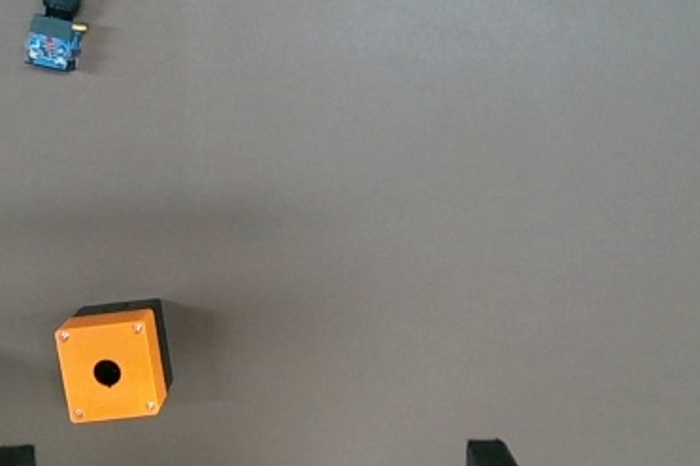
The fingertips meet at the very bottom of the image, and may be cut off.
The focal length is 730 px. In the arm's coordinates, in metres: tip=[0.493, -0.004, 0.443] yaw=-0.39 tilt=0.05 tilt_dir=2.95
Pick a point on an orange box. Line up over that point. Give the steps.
Orange box: at (114, 355)
Spot straight below the gripper: (307, 193)
Error right in the image ~ -0.150 m
Error up in the image ~ -0.118 m
Image right, in the arm's axes = (cos(yaw), sin(yaw)) = (cos(-0.39), sin(-0.39)) = (0.925, -0.380)
Image up, in the arm's axes = (-sin(yaw), cos(yaw)) = (0.380, 0.925)
Move = error right * image right + error up * image up = -0.150 * (0.925, -0.380) + (-0.118) * (0.380, 0.925) = (-0.184, -0.052) m
Target = tip + move = (0.493, -0.004) + (-0.184, -0.052) = (0.309, -0.056) m
Length of the move = sqrt((-0.184)**2 + (-0.052)**2) = 0.191 m
Lined up to begin with (within 0.02 m)? 0.191 >= 0.02, so no
